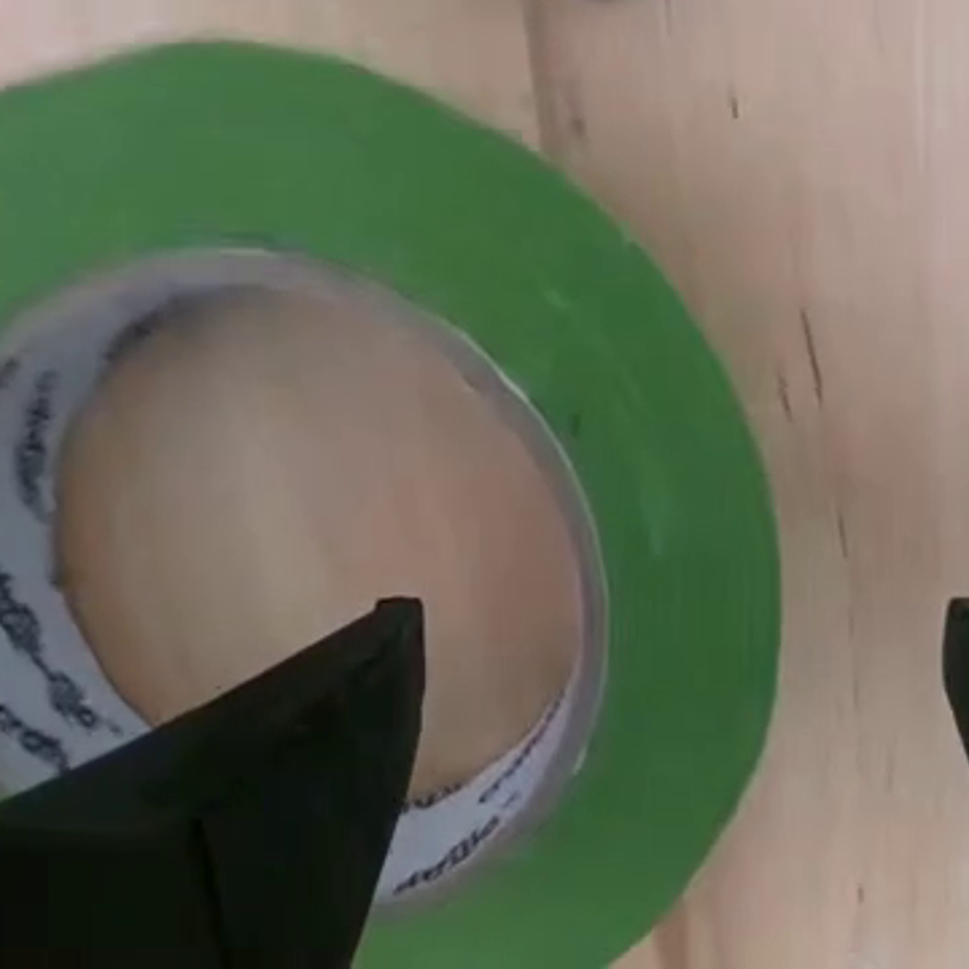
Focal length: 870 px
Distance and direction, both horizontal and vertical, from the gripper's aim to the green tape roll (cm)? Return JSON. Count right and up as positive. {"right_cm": -5.2, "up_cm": 5.8}
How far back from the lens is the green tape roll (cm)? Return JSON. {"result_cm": 8.6}
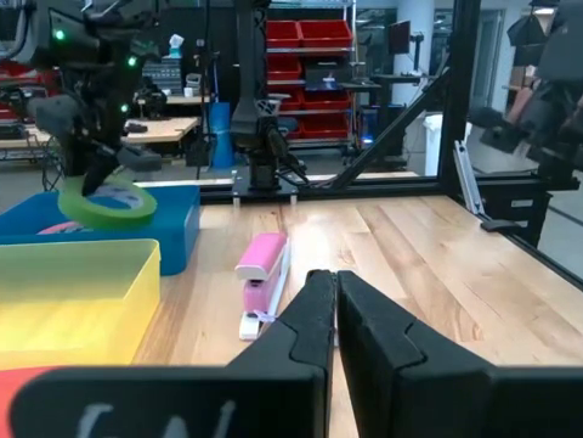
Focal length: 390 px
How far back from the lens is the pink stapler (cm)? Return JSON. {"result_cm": 34.2}
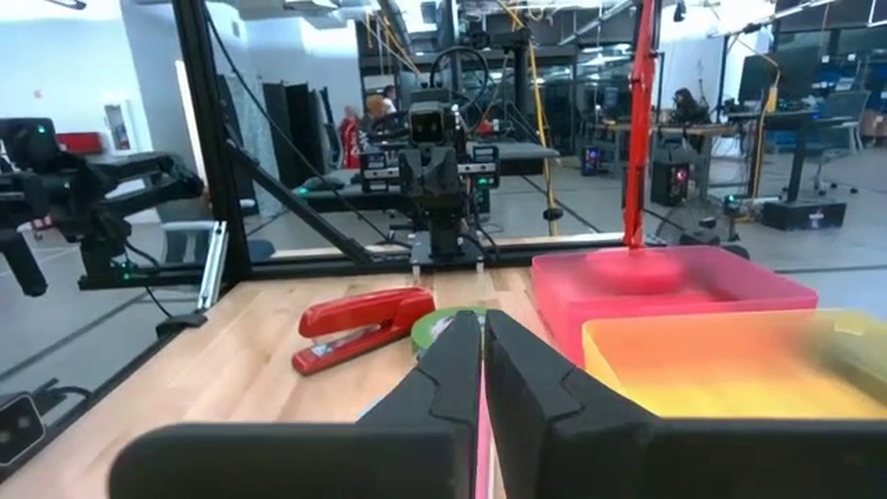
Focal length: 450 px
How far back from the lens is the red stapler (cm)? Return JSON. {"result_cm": 52.0}
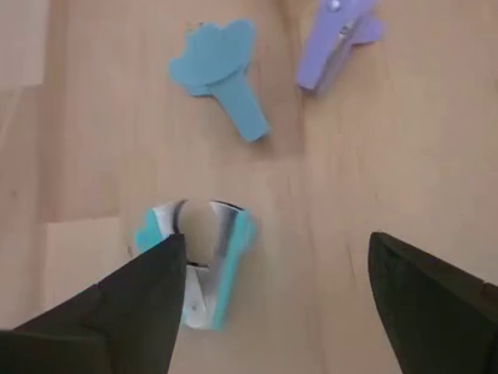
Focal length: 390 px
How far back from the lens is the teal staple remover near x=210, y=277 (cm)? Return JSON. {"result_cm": 16.4}
